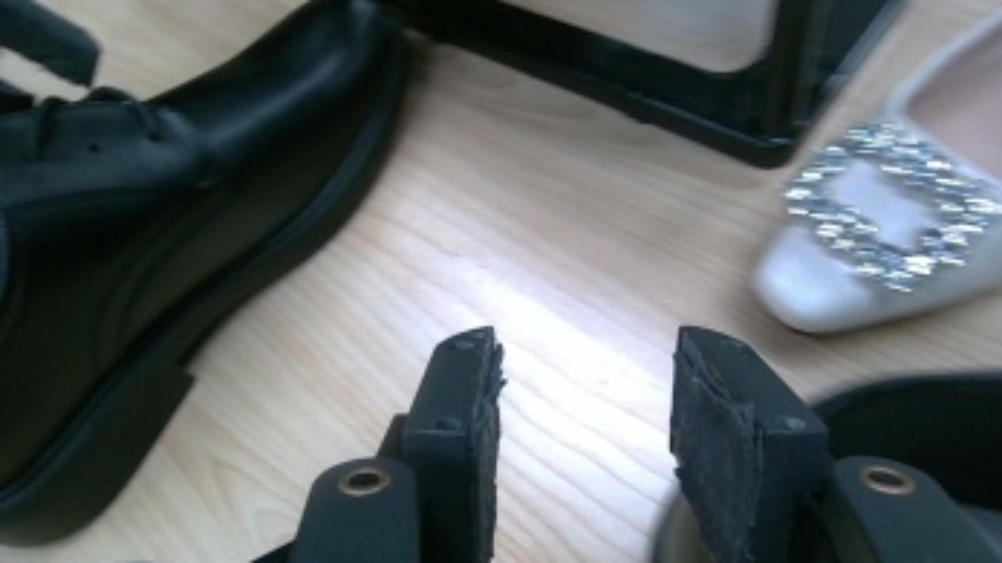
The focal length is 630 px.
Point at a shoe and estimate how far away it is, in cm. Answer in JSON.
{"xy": [125, 209], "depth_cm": 21.5}
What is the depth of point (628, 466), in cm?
21.7
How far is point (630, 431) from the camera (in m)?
0.22
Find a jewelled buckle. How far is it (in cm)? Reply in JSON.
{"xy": [960, 197], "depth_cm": 19.2}
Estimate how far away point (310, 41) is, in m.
0.28
